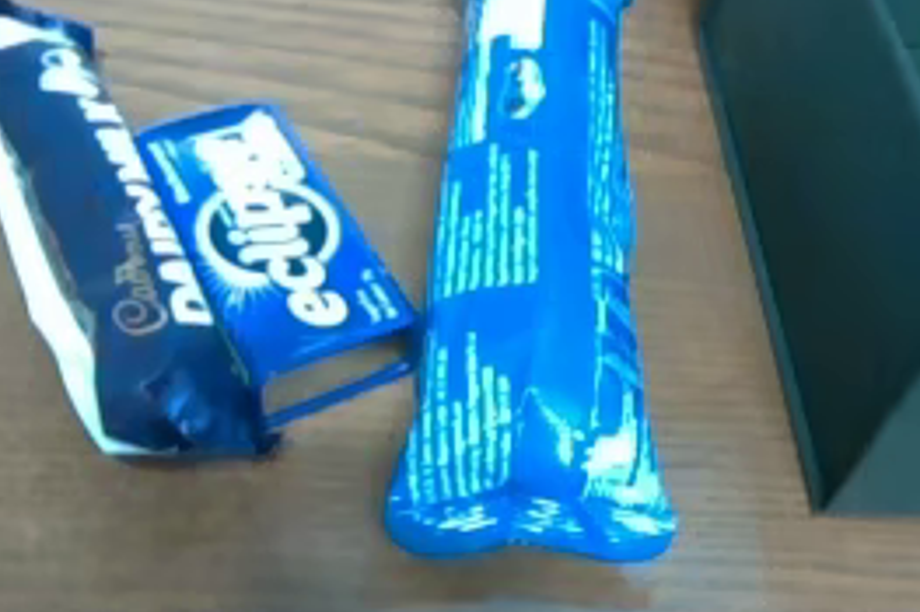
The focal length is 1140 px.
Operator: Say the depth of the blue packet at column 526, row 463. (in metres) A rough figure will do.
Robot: 0.22 metres
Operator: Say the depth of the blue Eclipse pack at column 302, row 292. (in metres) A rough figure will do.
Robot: 0.24 metres
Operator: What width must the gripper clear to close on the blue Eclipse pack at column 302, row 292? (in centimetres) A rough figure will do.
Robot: 4 centimetres
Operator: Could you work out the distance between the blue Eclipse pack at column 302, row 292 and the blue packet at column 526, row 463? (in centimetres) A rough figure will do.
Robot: 6 centimetres
